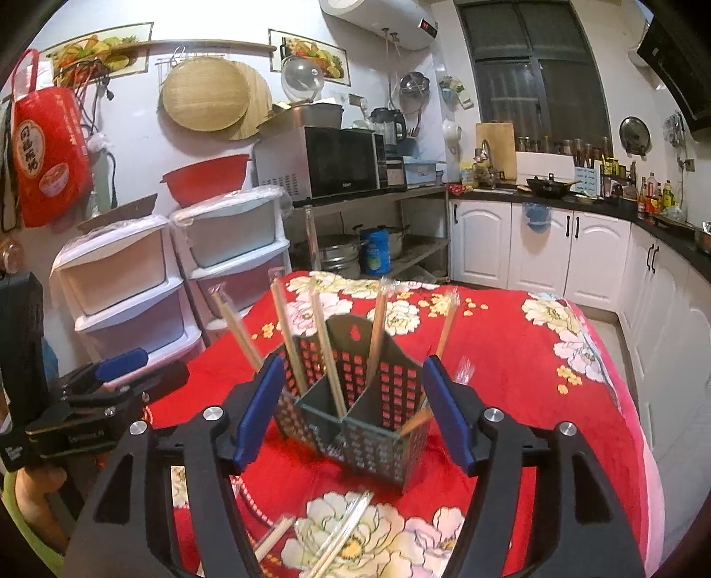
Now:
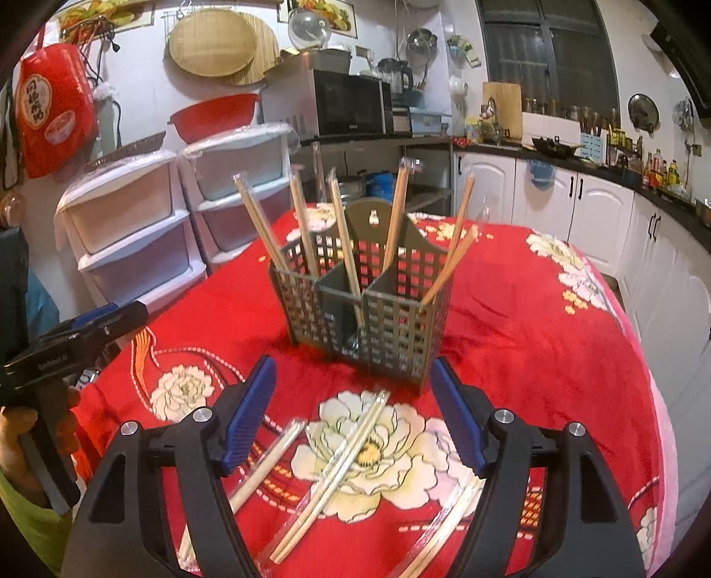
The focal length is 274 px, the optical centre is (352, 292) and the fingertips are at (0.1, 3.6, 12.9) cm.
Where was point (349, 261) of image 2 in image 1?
[332, 373]
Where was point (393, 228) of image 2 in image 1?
[374, 345]
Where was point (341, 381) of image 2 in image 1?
[327, 481]
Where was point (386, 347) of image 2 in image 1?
[368, 457]
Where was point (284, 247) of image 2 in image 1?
[267, 357]
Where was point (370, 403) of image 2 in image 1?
[354, 503]
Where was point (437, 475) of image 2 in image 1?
[413, 568]
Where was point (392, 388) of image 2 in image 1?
[375, 489]
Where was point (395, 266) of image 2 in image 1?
[378, 379]
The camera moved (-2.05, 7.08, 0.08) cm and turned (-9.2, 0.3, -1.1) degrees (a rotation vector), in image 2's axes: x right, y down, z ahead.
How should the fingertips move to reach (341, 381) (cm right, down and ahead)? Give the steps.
In image 1: (327, 481)
Lens distortion: too large to triangulate
Depth by eye: about 27.4 cm
Right of the camera: about -1.1 cm
Down from the camera: about 9.3 cm
From the fingertips = (right, down, depth) - fingertips = (-1.1, 9.3, 27.4) - (0.1, 3.6, 12.9) = (-1.2, 5.7, 14.5) cm
Between the fingers? no
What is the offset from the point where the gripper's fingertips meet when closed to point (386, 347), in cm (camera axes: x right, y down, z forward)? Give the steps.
In image 1: (368, 457)
Lens distortion: too large to triangulate
Depth by eye: about 25.1 cm
Right of the camera = (x - centre x) * depth / focal length = (386 - 352) * 25.1 / 274 = 3.1 cm
Down from the camera = (y - centre y) * depth / focal length = (347 - 292) * 25.1 / 274 = 5.0 cm
From the fingertips = (right, down, depth) - fingertips = (3.1, 5.0, 25.1) - (0.1, 3.6, 12.9) = (3.0, 1.4, 12.2) cm
Between the fingers? no
